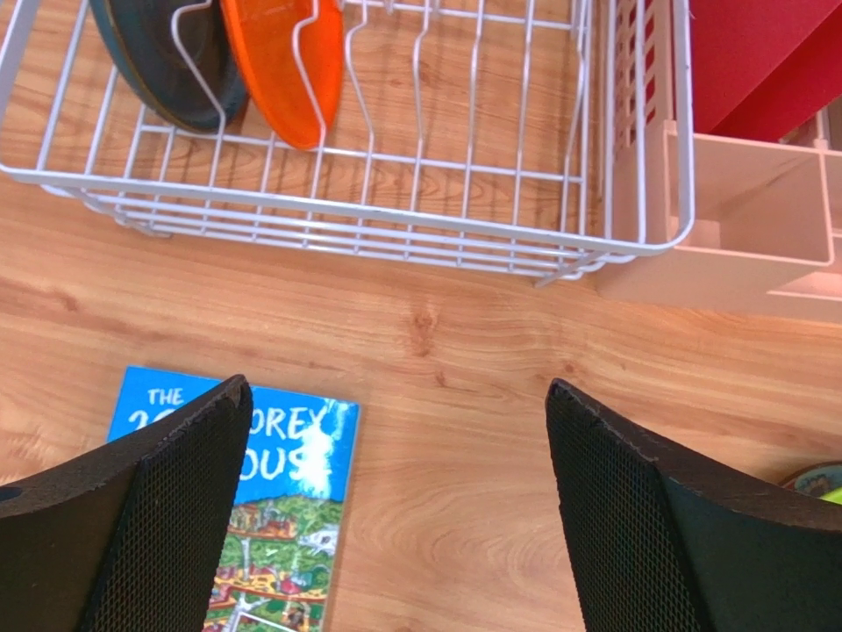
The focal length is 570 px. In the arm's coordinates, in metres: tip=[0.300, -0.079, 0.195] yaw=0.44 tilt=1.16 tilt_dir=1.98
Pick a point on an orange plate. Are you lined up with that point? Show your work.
Orange plate: pixel (288, 53)
Going straight down, the gripper lands at: (380, 444)
Offset right in the picture: about -0.052 m
Offset up in the picture: about 0.187 m
Picture right, in the arm's axes = (cos(yaw), sin(yaw)) = (cos(0.44), sin(0.44)) = (0.905, 0.426)
Picture up, in the arm's axes = (-sin(yaw), cos(yaw)) = (-0.426, 0.905)
Move = offset right * picture right + offset up * picture up = -0.052 * (0.905, 0.426) + 0.187 * (-0.426, 0.905) = (-0.127, 0.147) m
New position = tip + move = (0.300, -0.079) + (-0.127, 0.147) = (0.173, 0.068) m
Distance to move = sqrt((-0.127)^2 + 0.147^2) = 0.194 m
Lined up (within 0.02 m)? 0.194 >= 0.02, so no
